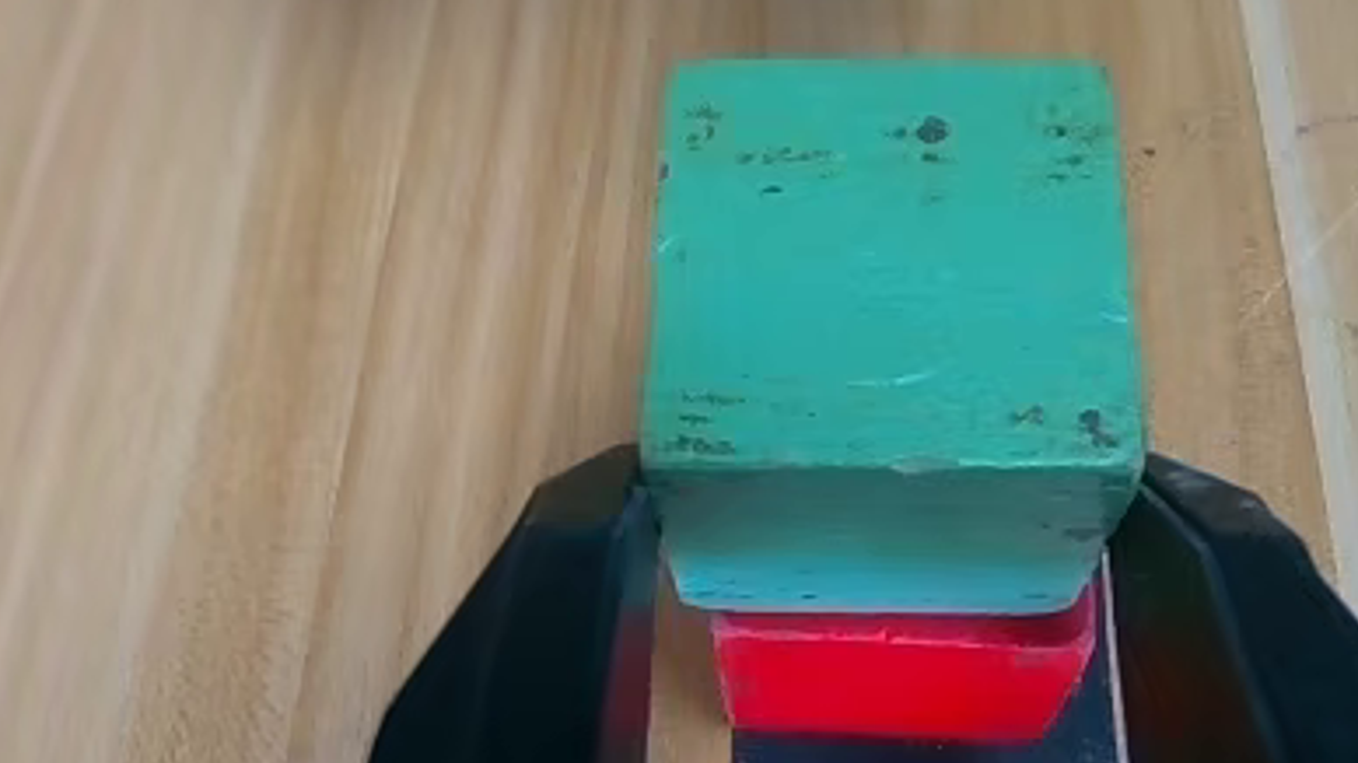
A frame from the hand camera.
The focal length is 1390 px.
> What's the green block at column 883, row 330's width (mm)?
approximately 37 millimeters
> How far does the camera sit from the green block at column 883, row 330 (mm)?
approximately 107 millimeters
> Quick check: how far is the red block at column 904, row 673 from the green block at column 883, row 330 (mm)?
approximately 55 millimeters
